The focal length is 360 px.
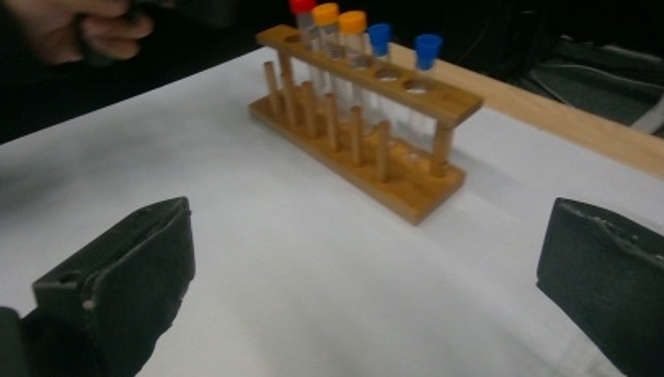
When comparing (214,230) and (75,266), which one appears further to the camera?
(214,230)

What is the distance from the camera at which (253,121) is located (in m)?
0.41

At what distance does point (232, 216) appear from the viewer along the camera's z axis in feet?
0.99

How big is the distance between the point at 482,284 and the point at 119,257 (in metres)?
0.23

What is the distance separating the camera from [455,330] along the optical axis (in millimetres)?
220

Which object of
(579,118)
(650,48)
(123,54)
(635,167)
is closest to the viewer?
(123,54)

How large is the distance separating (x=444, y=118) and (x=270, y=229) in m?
0.16

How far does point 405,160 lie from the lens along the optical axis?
31.4 cm

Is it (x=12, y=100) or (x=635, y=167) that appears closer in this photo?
(x=635, y=167)

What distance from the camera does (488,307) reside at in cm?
22.9

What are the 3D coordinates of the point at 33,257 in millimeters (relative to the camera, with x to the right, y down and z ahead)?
(-243, 56, 283)

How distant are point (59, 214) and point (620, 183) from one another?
19.36 inches

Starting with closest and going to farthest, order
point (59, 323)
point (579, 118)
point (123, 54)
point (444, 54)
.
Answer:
point (59, 323) → point (123, 54) → point (579, 118) → point (444, 54)

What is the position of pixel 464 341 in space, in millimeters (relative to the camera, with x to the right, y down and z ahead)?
(80, 93, 214)

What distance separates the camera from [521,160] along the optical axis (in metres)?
0.33

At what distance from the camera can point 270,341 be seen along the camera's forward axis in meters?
0.22

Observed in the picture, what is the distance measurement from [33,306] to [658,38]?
228.1 cm

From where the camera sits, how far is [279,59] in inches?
14.90

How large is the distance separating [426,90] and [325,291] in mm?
166

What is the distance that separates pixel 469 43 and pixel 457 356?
1464mm

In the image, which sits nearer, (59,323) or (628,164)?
(59,323)

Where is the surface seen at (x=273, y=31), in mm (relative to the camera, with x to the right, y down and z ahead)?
(-62, -165, 372)

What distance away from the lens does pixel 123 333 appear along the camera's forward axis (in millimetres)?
62
